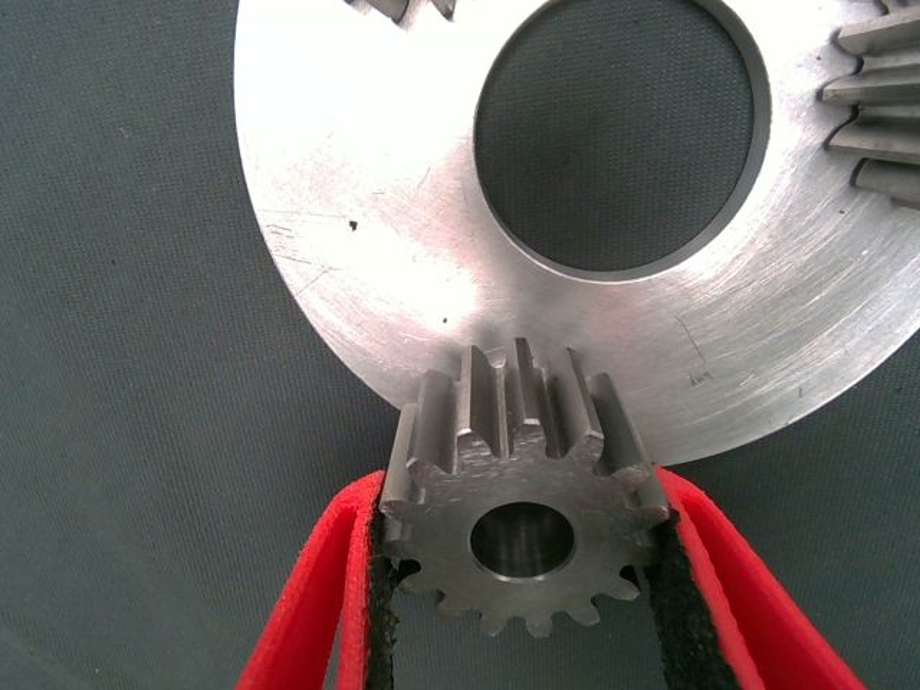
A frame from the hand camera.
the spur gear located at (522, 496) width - 0.04 metres
